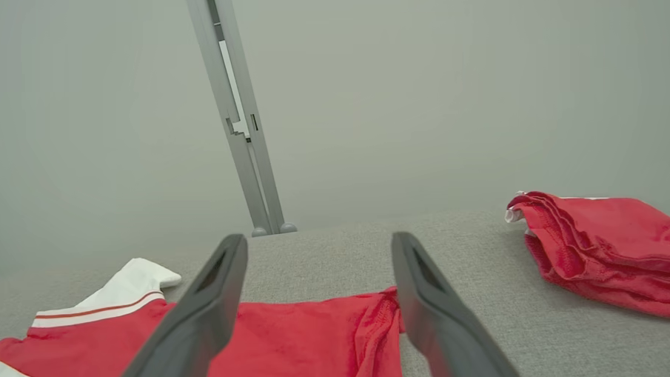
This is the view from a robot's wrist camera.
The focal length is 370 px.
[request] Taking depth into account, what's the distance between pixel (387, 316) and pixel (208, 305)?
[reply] I get 24.1 cm.
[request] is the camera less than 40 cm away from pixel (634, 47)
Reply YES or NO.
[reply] NO
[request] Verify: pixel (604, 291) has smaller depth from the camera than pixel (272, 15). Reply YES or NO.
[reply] YES
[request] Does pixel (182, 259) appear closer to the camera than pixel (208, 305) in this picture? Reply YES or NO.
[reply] NO
